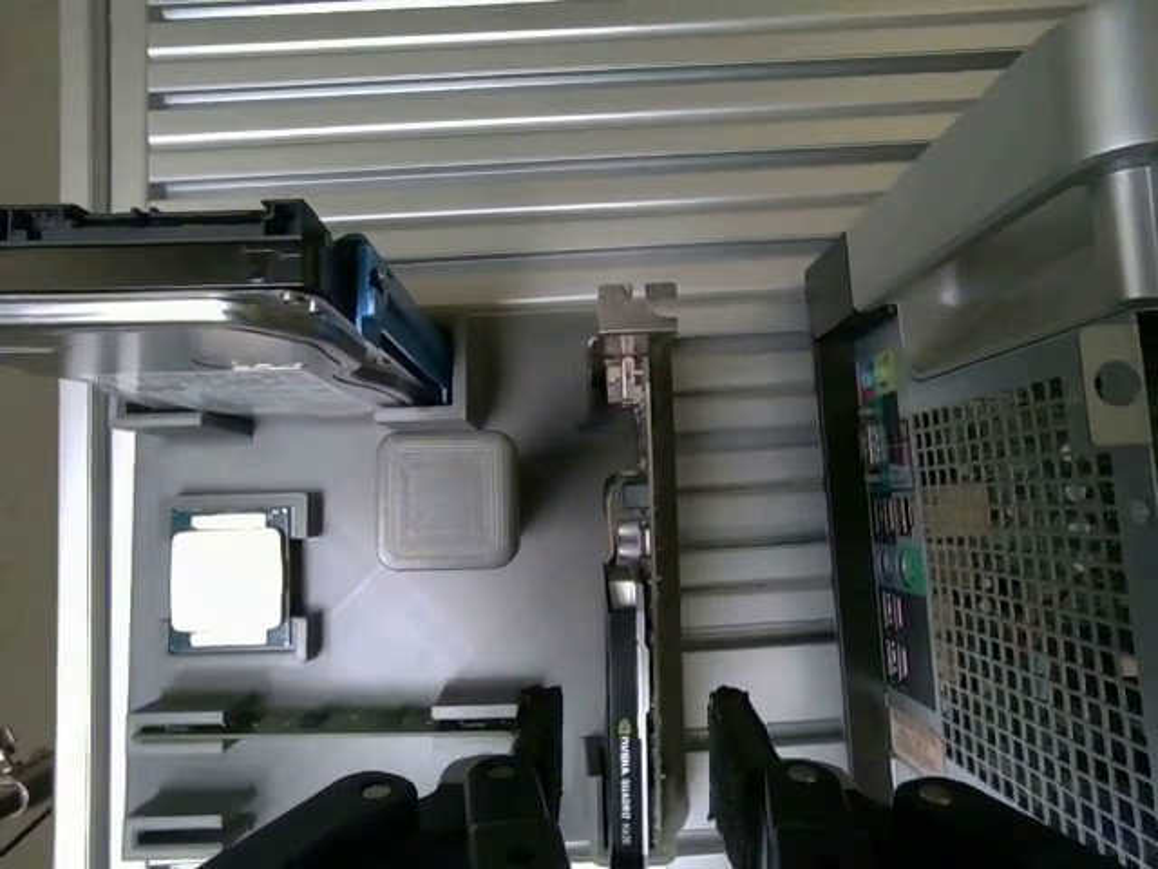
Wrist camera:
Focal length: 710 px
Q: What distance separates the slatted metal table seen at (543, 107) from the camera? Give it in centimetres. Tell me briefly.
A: Looks like 30.8 cm.
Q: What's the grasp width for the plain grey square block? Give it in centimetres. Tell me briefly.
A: 2.9 cm
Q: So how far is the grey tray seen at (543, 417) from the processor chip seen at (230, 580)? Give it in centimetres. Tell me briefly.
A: My estimate is 13.5 cm.
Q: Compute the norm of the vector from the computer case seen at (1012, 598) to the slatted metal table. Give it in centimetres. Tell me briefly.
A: 25.8 cm
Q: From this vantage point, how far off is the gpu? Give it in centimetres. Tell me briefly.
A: The gpu sits about 21.2 cm away.
